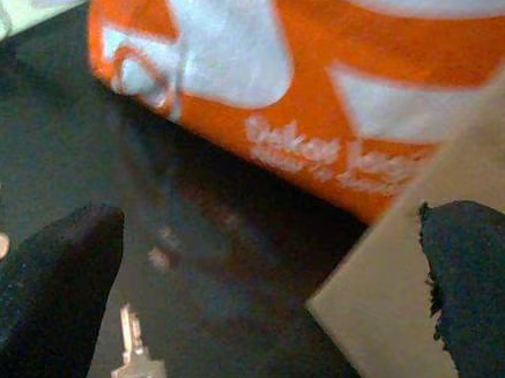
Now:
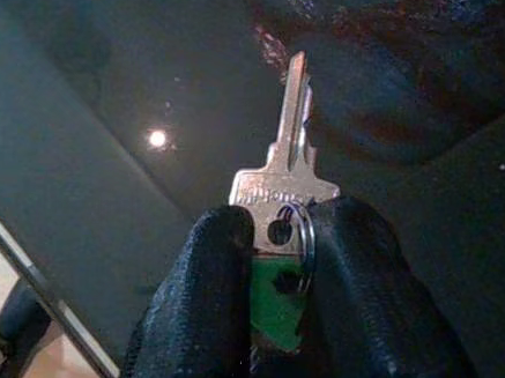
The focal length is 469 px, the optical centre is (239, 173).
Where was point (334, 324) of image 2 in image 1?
on the gripper
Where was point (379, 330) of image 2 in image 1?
on the gripper
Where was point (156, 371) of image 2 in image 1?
on the gripper
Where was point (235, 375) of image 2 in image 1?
on the gripper
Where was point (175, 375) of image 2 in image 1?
on the gripper
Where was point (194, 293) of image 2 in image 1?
on the gripper
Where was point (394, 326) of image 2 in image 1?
on the gripper
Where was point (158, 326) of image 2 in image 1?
on the gripper
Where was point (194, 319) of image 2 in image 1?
on the gripper
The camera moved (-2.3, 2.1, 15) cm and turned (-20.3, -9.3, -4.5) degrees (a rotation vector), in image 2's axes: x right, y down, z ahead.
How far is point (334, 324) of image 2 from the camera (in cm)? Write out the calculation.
Same point in image 1: it moves with the camera, so can't triangulate
Depth by eye ≈ 7.4 cm
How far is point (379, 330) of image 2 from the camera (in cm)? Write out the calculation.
Same point in image 1: it moves with the camera, so can't triangulate
Depth by eye ≈ 6.3 cm
